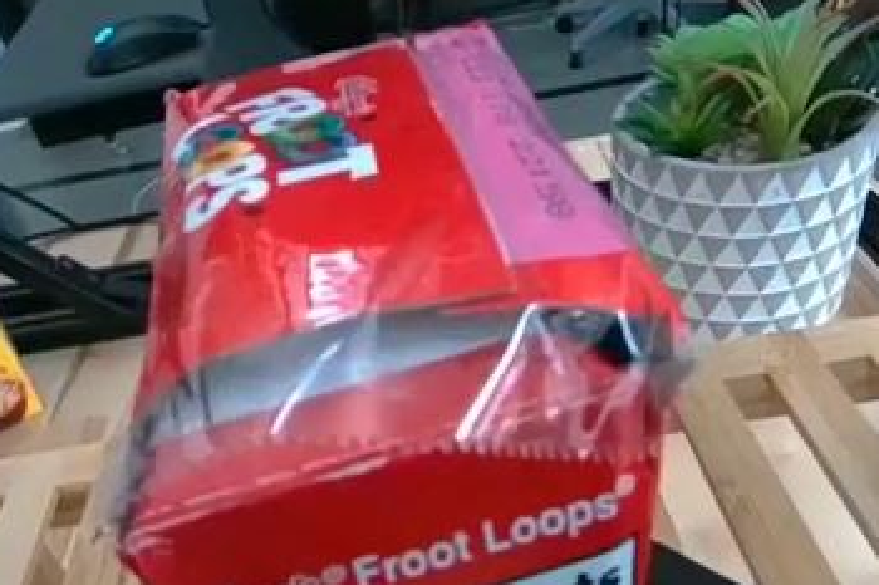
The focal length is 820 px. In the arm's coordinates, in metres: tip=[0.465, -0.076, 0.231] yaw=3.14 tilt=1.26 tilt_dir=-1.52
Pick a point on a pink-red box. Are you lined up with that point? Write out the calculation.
Pink-red box: at (393, 380)
Where the gripper would land if lowered straight down: (450, 542)
Offset right in the image ≈ -0.001 m
Offset up in the image ≈ -0.027 m (measured in the arm's xy plane; from this camera angle, the point appears above the landing spot)
Image right, in the arm's axes = (cos(yaw), sin(yaw)) = (cos(3.14), sin(3.14)) = (-1.000, 0.002)
Image up, in the arm's axes = (-sin(yaw), cos(yaw)) = (-0.002, -1.000)
Move = offset right × image right + offset up × image up = -0.001 × (-1.000, 0.002) + (-0.027) × (-0.002, -1.000) = (0.001, 0.027) m
Target = tip + move = (0.465, -0.076) + (0.001, 0.027) = (0.466, -0.049) m
Length of the move = √(0.001² + 0.027²) = 0.027 m
Lined up (within 0.02 m)? 0.027 ≥ 0.02, so no
